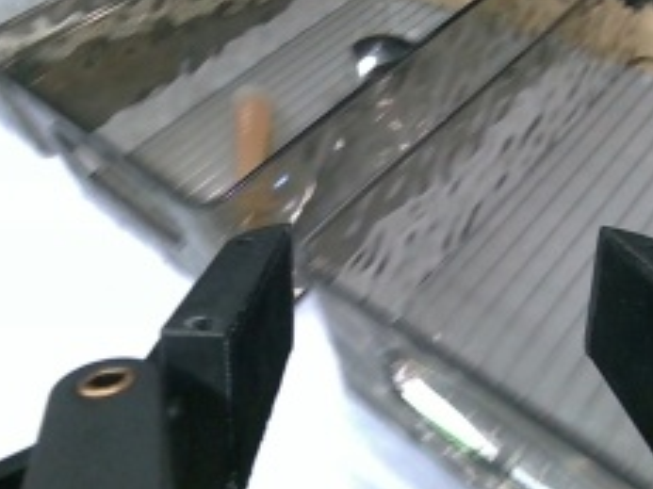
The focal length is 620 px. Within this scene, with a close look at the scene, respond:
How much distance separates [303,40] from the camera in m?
0.39

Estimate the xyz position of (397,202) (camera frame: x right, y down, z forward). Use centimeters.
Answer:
(2.5, -1.5, 21.1)

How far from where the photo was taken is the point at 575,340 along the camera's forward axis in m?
0.23

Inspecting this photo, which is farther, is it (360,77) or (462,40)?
(360,77)

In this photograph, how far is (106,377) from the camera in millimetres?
69

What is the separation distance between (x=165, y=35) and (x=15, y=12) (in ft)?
0.56

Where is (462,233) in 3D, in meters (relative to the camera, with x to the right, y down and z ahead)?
(0.059, -0.005, 0.263)

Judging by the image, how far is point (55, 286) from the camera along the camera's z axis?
0.970 ft

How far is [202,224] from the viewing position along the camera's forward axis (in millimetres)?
212

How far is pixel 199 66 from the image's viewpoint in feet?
1.19

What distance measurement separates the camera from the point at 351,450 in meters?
0.22

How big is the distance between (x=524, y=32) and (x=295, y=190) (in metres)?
0.16

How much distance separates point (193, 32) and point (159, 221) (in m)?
0.14

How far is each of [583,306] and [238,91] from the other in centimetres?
23.3

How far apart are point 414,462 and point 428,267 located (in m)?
0.08

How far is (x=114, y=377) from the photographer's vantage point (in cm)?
6.9

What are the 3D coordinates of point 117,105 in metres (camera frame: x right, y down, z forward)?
(-0.115, -0.077, 0.349)

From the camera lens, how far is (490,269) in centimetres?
25.6

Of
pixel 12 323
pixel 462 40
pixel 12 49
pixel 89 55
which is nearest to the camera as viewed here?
pixel 462 40

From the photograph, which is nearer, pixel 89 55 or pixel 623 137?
pixel 623 137

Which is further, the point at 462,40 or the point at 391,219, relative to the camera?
the point at 462,40

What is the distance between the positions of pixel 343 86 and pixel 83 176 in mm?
148

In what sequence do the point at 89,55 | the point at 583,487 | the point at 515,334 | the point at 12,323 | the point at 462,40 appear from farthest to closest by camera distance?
the point at 89,55 > the point at 12,323 > the point at 462,40 > the point at 515,334 > the point at 583,487
